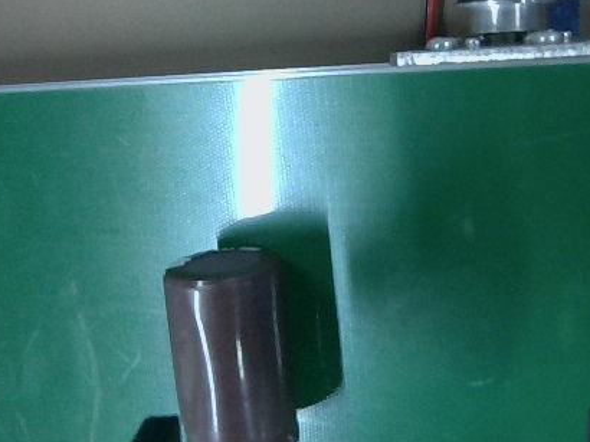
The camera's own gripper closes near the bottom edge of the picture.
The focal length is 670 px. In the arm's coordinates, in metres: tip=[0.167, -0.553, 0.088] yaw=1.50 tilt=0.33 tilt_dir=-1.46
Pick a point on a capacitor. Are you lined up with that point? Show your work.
Capacitor: at (238, 416)
Where the gripper would land: (400, 386)
Error right in the picture ~ -0.035 m
Error up in the picture ~ 0.000 m
Picture right, in the arm's axes = (cos(yaw), sin(yaw)) = (cos(1.50), sin(1.50)) = (0.071, 0.997)
Picture up, in the arm's axes = (-sin(yaw), cos(yaw)) = (-0.997, 0.071)
Move = error right * picture right + error up * picture up = -0.035 * (0.071, 0.997) + 0.000 * (-0.997, 0.071) = (-0.002, -0.035) m
Goal = tip + move = (0.167, -0.553) + (-0.002, -0.035) = (0.165, -0.588) m
Distance to move = sqrt((-0.002)**2 + (-0.035)**2) = 0.035 m
Lined up (within 0.02 m)? 0.035 >= 0.02, so no
